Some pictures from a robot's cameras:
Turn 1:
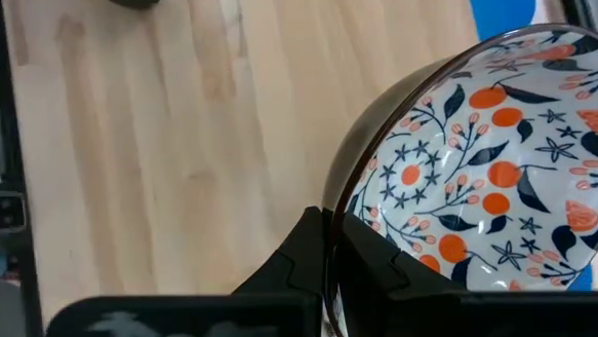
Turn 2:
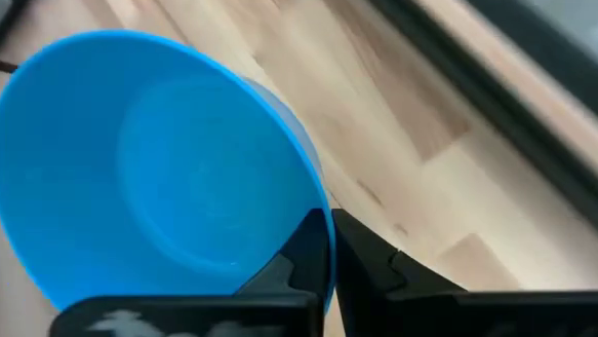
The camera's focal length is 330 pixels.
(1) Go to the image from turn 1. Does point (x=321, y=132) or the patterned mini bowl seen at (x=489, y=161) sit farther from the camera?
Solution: point (x=321, y=132)
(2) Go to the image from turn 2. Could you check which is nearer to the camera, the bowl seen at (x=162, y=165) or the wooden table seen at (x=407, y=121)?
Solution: the bowl
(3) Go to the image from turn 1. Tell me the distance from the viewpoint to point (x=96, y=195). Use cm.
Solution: approx. 41.1 cm
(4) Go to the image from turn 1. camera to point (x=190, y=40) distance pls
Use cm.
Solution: approx. 43.1 cm
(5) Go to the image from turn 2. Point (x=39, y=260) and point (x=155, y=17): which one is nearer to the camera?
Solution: point (x=39, y=260)
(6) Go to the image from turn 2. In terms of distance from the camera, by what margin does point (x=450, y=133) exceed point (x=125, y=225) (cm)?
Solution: approx. 7.2 cm
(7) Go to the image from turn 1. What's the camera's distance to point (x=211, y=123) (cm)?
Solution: approx. 42.0 cm
